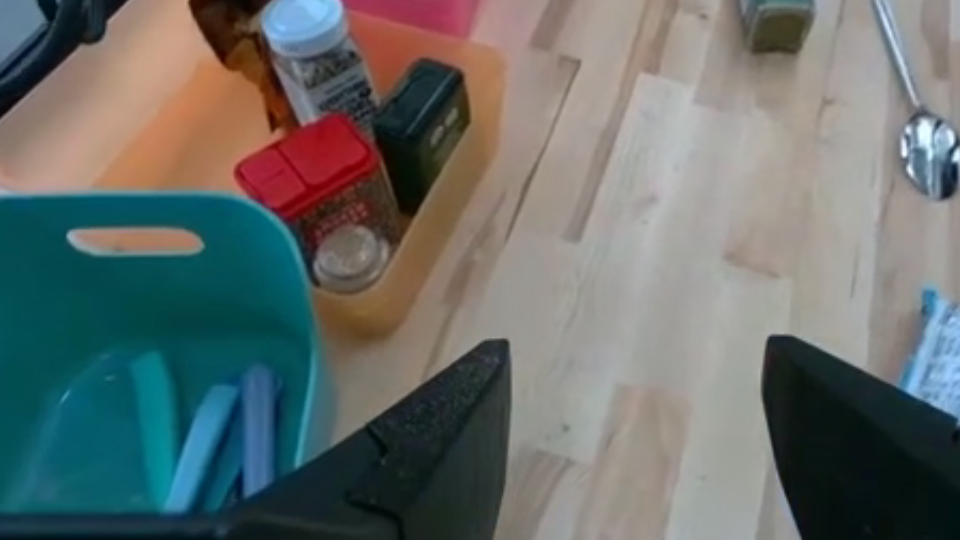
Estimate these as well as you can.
[INFO] fingertip approach offset of the red-lidded jar @ (309, 176): 24.5 cm
[INFO] the red-lidded jar @ (309, 176) left-right relation to gripper: left
